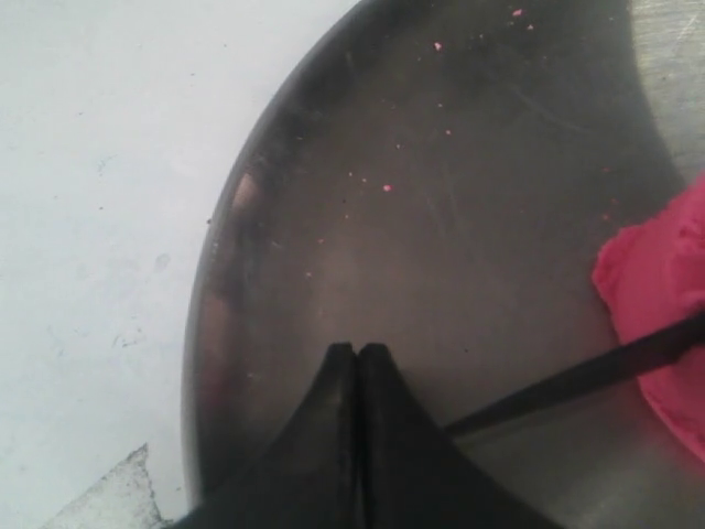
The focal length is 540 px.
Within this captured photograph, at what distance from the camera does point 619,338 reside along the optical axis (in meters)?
0.12

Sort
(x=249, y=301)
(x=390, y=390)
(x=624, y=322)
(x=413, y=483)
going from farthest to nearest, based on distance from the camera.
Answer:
(x=249, y=301) → (x=624, y=322) → (x=390, y=390) → (x=413, y=483)

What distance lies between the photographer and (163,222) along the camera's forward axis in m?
0.16

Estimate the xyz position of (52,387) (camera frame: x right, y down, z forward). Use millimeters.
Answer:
(-78, 38, 143)

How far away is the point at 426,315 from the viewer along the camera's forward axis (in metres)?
0.13

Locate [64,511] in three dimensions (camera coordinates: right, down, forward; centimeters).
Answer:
(-6.7, 6.4, 12.9)

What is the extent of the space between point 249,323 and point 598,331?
8.3 cm

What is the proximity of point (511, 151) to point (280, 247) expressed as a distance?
0.07 m

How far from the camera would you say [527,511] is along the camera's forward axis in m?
0.06

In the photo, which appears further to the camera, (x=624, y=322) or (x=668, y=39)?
(x=668, y=39)

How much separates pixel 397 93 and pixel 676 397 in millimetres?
104

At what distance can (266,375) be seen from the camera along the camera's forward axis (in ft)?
0.43

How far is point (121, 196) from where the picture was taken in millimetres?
165

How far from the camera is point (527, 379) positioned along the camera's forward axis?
0.402 feet

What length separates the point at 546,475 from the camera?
0.11 meters

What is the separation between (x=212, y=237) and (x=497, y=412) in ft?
0.28

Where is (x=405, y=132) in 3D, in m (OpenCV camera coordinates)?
(0.016, -0.031, 0.155)

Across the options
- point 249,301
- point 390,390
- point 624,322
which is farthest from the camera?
point 249,301

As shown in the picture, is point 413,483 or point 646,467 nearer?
point 413,483

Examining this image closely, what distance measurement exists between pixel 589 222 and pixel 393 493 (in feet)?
0.31

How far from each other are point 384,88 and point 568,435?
103 millimetres

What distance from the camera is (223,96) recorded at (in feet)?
0.58

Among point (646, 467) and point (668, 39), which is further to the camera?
point (668, 39)
